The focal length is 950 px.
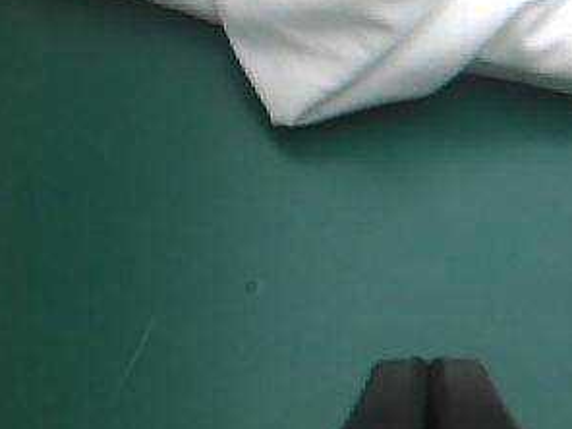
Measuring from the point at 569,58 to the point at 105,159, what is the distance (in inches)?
7.02

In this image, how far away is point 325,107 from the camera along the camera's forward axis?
0.362m

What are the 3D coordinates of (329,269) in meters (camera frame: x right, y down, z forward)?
(0.015, 0.019, 0.339)

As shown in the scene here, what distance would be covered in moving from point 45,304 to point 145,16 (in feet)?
0.440

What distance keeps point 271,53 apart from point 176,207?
7.1 centimetres

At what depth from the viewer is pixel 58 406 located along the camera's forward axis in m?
0.325

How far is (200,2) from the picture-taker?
15.54 inches

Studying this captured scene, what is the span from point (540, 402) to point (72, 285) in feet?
0.543

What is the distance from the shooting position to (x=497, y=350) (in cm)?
31.4

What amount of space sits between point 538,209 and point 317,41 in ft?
0.339

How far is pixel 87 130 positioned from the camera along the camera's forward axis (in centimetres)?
38.3

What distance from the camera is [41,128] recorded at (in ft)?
1.268

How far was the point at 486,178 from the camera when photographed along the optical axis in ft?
1.149

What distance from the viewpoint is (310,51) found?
36.2 centimetres

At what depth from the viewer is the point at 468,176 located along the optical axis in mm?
352

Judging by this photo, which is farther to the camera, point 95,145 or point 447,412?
point 95,145

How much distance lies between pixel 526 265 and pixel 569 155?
0.051 meters

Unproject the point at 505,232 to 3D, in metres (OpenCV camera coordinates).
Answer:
(0.079, 0.007, 0.337)

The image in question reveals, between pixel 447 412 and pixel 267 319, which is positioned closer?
pixel 447 412

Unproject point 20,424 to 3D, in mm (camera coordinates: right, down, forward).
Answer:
(-83, 67, 324)

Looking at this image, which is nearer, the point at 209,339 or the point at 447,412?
the point at 447,412
